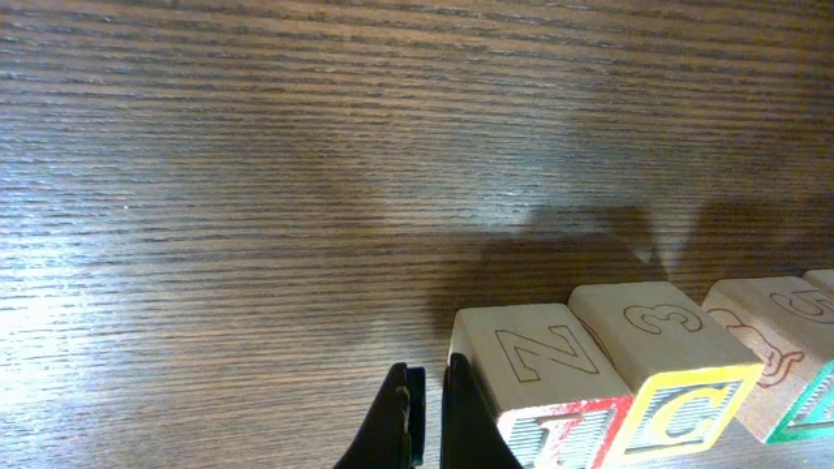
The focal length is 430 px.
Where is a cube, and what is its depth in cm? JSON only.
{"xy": [774, 312], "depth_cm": 10.3}
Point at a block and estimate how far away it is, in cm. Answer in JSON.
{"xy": [554, 388], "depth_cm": 8.0}
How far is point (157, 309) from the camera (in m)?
0.088
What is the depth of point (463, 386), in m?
0.077
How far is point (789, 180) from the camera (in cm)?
10.4
